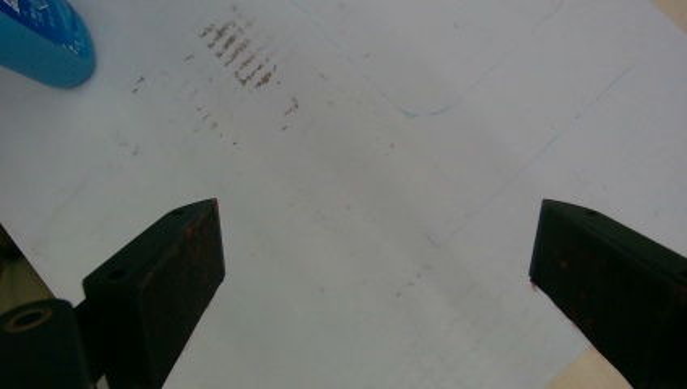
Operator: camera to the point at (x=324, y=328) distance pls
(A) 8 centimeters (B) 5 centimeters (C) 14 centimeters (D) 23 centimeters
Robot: (D) 23 centimeters
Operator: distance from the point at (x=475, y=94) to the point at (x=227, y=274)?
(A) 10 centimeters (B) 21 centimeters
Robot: (B) 21 centimeters
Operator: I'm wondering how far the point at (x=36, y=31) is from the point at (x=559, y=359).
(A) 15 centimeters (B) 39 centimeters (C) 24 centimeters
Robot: (B) 39 centimeters
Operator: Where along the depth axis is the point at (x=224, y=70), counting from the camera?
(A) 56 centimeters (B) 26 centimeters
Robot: (B) 26 centimeters
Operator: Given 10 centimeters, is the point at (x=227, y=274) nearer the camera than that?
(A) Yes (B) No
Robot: (B) No
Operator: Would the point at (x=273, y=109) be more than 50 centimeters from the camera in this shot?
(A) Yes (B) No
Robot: (B) No
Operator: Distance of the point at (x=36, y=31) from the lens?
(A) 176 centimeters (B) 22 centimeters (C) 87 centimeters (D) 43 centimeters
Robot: (B) 22 centimeters
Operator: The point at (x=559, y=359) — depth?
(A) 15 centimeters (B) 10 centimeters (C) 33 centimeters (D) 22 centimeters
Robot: (D) 22 centimeters
